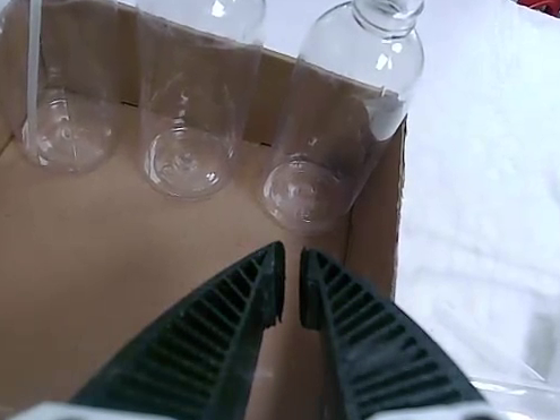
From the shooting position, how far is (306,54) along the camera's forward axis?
0.565ft

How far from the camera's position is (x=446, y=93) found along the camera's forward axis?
13.18 inches

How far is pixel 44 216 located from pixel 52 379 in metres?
0.067

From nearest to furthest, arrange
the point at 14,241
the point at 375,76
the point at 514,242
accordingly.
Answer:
the point at 375,76, the point at 14,241, the point at 514,242

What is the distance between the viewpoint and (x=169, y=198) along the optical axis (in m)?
0.233

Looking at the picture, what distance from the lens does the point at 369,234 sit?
8.07 inches

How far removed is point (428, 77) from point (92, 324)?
26.0cm

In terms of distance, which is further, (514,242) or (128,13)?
(514,242)

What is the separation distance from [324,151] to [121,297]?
9.6 centimetres

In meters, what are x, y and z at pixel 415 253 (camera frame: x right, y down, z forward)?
(0.067, 0.021, 0.249)

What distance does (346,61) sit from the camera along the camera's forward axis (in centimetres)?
16.1

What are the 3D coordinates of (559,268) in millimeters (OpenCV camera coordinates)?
(149, 32, 265)

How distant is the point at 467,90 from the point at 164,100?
0.759 feet

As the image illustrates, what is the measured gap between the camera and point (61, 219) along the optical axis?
0.215m

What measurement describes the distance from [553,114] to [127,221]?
297mm

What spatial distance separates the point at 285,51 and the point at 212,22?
0.534 feet

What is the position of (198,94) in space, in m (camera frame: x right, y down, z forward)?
(-0.029, -0.042, 0.187)

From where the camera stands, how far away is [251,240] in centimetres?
23.1

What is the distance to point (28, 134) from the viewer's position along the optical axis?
8.31 inches

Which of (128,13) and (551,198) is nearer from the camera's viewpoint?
(128,13)

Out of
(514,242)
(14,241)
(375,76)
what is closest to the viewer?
(375,76)

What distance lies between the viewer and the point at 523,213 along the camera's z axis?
28.4cm

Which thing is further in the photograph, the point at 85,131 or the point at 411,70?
the point at 85,131
